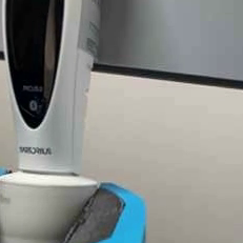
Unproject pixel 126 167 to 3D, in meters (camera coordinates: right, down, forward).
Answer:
(0.009, 0.086, 0.847)

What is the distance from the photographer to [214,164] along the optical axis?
79.6cm

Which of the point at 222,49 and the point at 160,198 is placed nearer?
the point at 222,49

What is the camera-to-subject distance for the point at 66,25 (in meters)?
0.172

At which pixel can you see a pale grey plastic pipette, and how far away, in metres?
[45, 60], 0.171 metres

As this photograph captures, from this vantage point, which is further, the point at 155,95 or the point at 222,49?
the point at 155,95

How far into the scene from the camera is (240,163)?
0.781 meters

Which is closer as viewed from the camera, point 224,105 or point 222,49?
point 222,49

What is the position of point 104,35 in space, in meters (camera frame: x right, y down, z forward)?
(-0.007, -0.036, 0.200)

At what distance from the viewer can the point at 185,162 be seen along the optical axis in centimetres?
81.2

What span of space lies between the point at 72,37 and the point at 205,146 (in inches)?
25.72

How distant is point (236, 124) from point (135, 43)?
61.7cm

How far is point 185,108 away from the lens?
2.657 ft

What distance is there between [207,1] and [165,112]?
633 millimetres

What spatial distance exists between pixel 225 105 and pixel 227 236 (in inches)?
9.21

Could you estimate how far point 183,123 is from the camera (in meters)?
0.812

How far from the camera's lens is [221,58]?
0.609ft

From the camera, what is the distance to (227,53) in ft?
0.607
